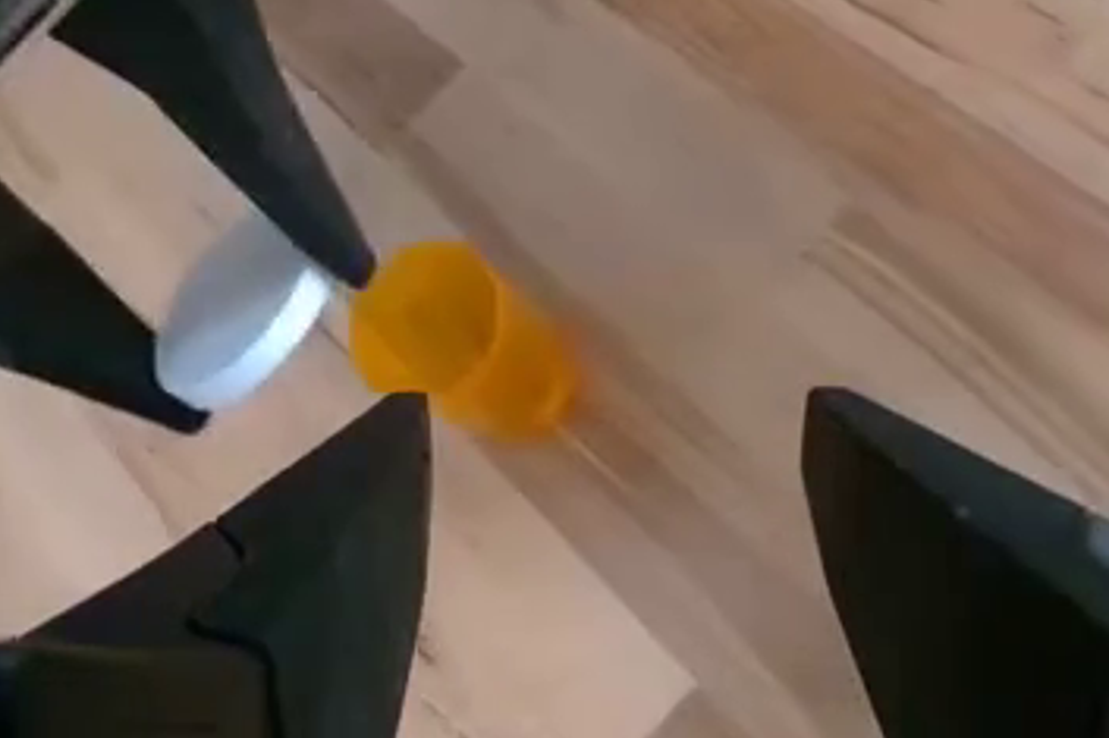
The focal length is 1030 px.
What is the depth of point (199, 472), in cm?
33.8
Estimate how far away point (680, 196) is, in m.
0.31
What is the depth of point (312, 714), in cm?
6.5
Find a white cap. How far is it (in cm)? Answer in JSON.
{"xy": [256, 287], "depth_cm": 20.6}
